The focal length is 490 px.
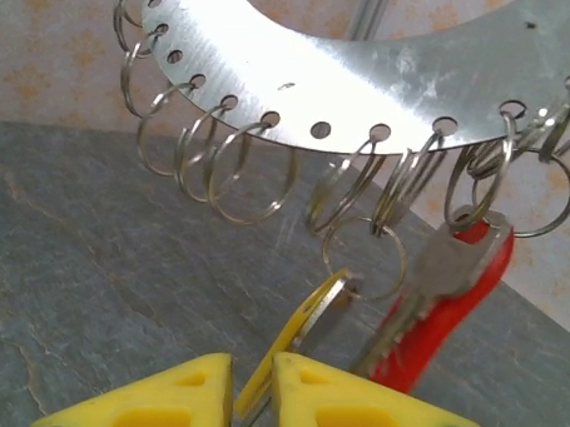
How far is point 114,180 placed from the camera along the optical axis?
56.7cm

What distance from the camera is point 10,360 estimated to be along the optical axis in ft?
1.034

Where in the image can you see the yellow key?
(306, 316)

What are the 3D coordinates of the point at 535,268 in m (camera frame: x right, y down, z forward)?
(0.329, 0.072, 0.667)

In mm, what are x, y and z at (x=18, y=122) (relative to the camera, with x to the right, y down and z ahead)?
(-353, -121, 620)

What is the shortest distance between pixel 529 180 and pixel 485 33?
65.0 cm

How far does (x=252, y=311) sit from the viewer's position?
0.445 m

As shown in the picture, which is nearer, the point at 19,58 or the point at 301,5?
the point at 19,58

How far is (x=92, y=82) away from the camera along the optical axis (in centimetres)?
70.7

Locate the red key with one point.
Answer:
(441, 306)

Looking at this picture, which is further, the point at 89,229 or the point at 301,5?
the point at 301,5

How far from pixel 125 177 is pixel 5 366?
0.312 meters

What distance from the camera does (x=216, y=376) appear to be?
80 millimetres

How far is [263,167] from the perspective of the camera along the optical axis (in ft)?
2.505

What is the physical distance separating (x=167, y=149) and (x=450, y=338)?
44.6 centimetres

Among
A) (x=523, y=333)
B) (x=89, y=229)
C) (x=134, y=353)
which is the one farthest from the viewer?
(x=523, y=333)

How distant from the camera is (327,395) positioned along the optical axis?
75 millimetres

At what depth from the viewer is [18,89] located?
658mm

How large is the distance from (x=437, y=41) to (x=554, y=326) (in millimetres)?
622
